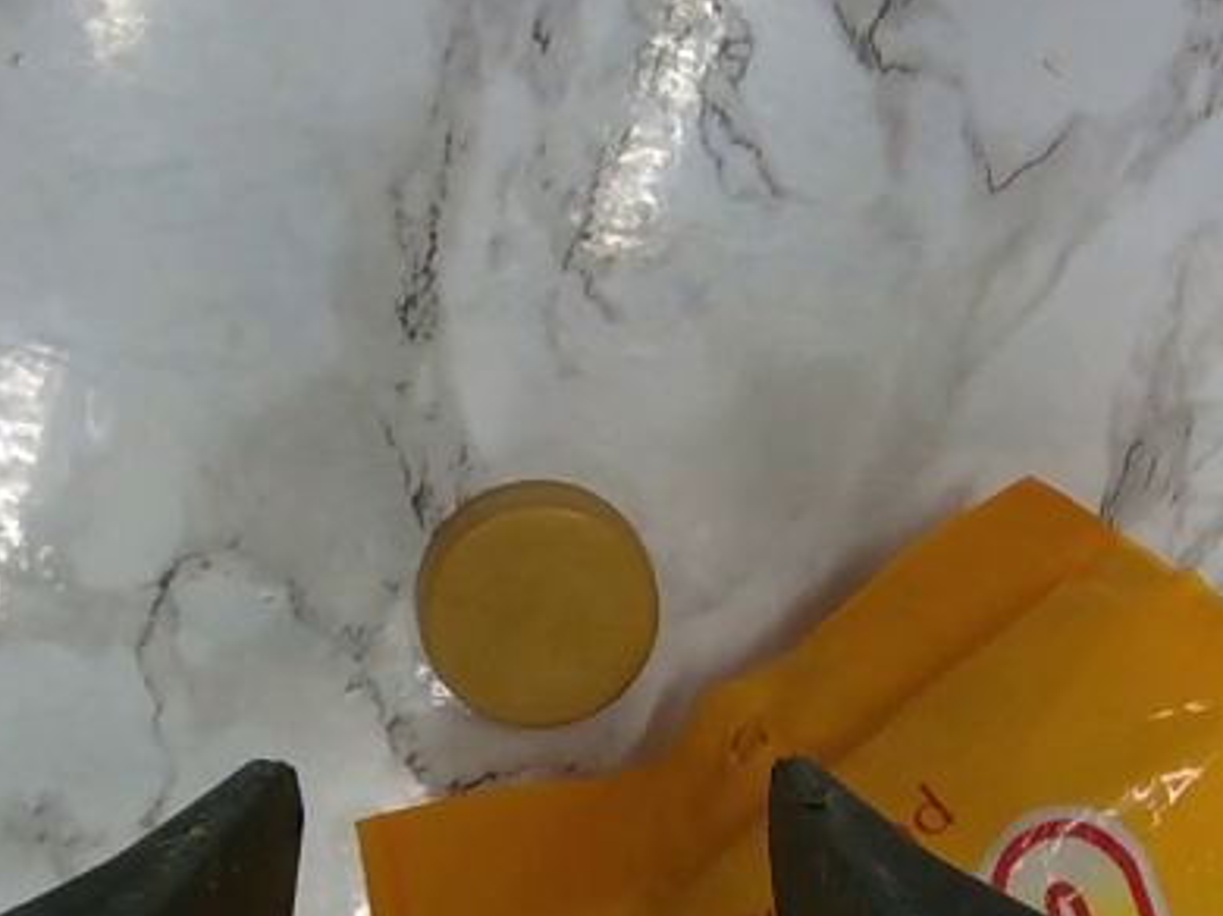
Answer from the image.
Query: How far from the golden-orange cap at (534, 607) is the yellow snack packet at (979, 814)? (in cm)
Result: Estimated: 7.7 centimeters.
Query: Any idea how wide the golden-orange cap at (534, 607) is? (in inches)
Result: Something like 1.5 inches.
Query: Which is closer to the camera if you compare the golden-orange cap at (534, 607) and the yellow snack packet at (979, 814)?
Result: The nearer one is the yellow snack packet.
